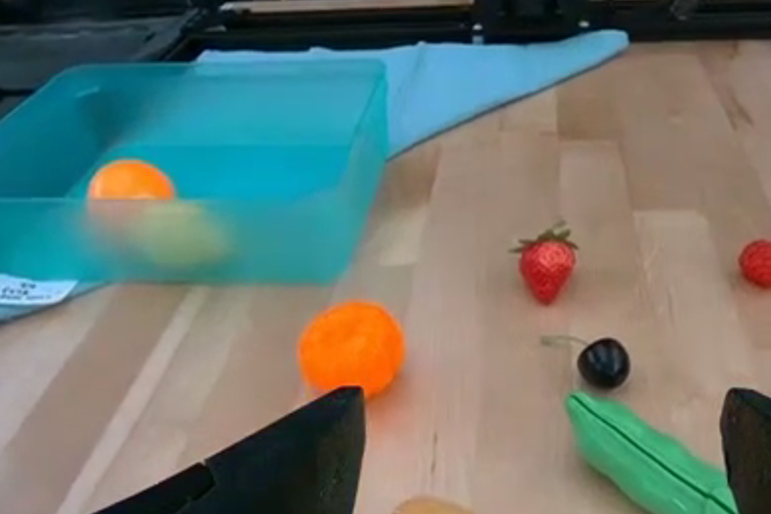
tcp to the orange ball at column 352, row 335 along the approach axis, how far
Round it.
18 cm
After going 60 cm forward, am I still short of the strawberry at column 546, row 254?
no
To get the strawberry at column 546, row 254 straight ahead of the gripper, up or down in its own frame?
down
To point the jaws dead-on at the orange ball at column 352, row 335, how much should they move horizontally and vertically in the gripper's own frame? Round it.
7 cm left, 6 cm down
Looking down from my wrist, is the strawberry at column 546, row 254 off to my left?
no
